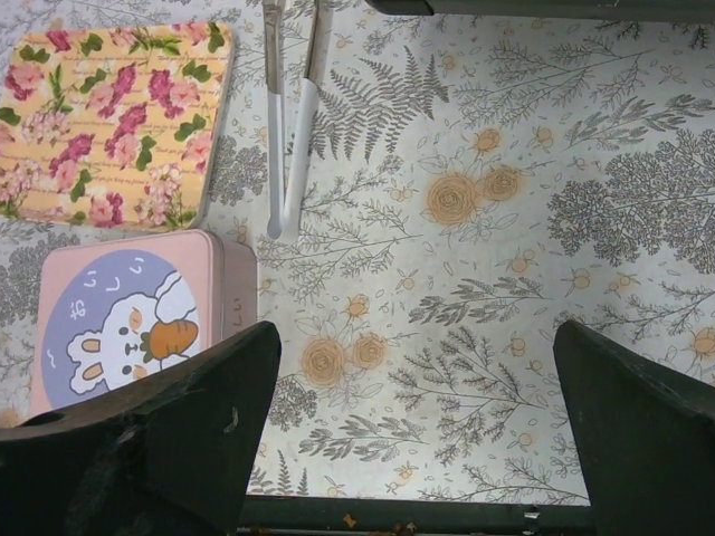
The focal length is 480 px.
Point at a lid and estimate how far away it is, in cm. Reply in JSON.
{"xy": [99, 151], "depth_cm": 50.0}
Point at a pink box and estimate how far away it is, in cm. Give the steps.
Pixel: (149, 296)
Edges: (38, 333), (255, 302)
Apparent size = sqrt((255 - 38)**2 + (333 - 302)**2) = 219 px
Real size ~ 18.9 cm
Depth = focal length * real size / apparent size = 480 * 18.9 / 219 = 41.4 cm
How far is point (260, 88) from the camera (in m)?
0.464
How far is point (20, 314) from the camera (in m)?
0.504
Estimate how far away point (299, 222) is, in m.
0.430
